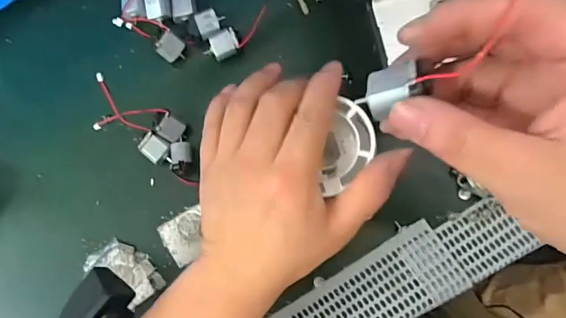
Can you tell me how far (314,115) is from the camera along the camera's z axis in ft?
0.703

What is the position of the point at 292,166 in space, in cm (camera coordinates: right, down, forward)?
(0.4, 0.4, 20.6)

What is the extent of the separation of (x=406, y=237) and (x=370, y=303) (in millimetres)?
53

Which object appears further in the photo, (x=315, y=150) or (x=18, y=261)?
(x=18, y=261)

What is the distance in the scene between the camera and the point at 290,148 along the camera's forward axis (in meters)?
0.212

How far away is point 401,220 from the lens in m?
0.314

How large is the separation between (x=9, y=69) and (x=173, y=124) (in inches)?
6.07

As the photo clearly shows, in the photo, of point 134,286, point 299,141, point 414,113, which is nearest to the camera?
point 414,113

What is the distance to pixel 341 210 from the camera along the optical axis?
217 mm

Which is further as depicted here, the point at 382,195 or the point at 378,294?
the point at 378,294

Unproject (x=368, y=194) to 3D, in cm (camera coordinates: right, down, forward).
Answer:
(4.1, 1.9, 21.6)

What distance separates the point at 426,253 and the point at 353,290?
0.186 ft

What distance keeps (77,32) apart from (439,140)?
29.9 centimetres

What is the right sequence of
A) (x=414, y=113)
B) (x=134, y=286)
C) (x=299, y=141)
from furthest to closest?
(x=134, y=286)
(x=299, y=141)
(x=414, y=113)

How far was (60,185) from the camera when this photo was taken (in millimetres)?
319

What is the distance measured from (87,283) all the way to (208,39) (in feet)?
0.639

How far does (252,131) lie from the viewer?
0.736 ft

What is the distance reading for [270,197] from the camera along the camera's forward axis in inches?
8.04

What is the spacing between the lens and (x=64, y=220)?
12.49 inches

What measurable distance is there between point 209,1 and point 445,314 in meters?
0.363

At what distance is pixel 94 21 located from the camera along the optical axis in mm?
336

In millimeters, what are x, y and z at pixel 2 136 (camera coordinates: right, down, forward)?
(-231, -19, 318)

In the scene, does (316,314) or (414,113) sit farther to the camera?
(316,314)
